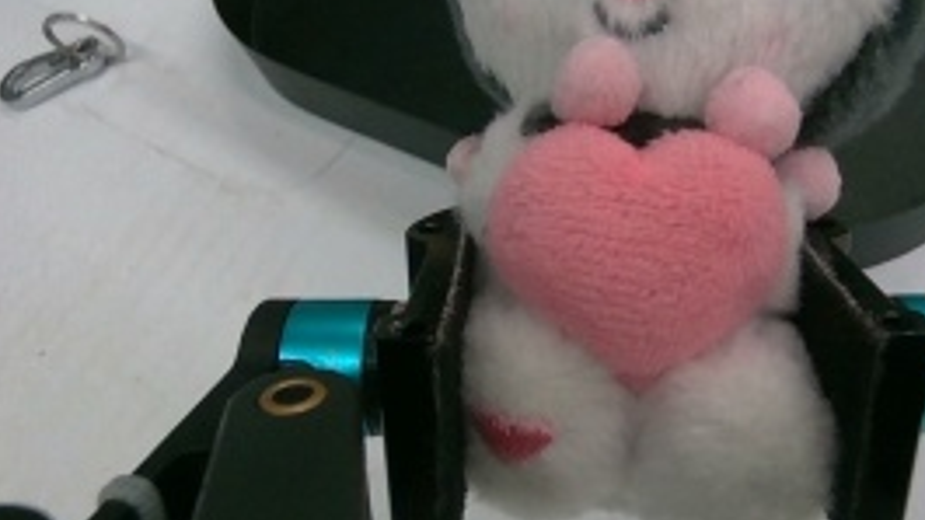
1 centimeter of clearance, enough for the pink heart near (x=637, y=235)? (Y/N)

N

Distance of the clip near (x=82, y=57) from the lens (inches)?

12.6 inches

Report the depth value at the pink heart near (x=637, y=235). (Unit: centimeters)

7.5 centimeters

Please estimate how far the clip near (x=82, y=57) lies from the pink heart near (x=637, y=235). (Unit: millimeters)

327 millimeters

